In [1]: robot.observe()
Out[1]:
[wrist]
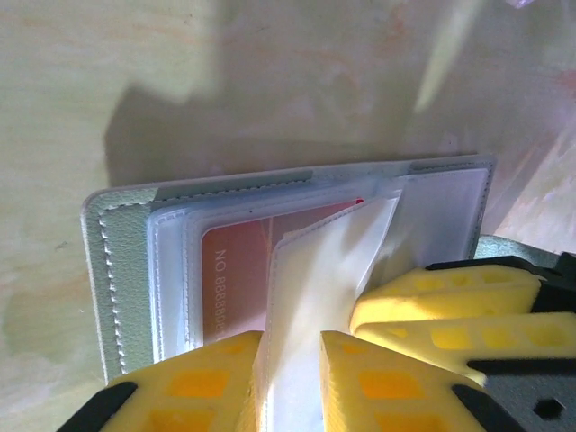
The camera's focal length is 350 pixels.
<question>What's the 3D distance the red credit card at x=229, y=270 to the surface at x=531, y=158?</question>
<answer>17.8 centimeters</answer>
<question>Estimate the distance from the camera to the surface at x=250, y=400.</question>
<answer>6.9 centimeters</answer>
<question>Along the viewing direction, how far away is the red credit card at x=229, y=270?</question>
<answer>8.8 centimeters</answer>
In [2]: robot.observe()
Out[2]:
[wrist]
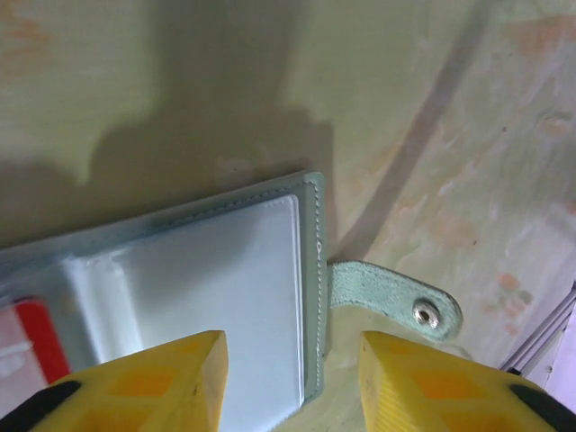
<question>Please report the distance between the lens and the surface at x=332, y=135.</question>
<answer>12.1 centimeters</answer>
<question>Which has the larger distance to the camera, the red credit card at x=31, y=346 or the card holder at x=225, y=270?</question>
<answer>the card holder</answer>
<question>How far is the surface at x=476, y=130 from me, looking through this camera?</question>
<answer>18.3 centimeters</answer>
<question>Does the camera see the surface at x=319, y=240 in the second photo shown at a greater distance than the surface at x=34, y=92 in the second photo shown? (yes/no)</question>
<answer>yes</answer>
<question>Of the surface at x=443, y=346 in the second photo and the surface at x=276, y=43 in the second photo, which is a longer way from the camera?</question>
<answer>the surface at x=443, y=346 in the second photo</answer>
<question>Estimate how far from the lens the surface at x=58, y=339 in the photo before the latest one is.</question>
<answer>7.9 centimeters</answer>
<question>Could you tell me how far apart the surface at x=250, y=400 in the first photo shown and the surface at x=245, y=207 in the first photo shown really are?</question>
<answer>4.2 centimeters</answer>
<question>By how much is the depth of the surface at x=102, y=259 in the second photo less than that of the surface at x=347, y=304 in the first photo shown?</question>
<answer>4.7 centimeters</answer>
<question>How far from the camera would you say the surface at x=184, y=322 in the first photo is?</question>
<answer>8.7 centimeters</answer>
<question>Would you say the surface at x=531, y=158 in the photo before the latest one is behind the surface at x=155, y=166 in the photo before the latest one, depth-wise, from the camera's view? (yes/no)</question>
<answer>yes</answer>
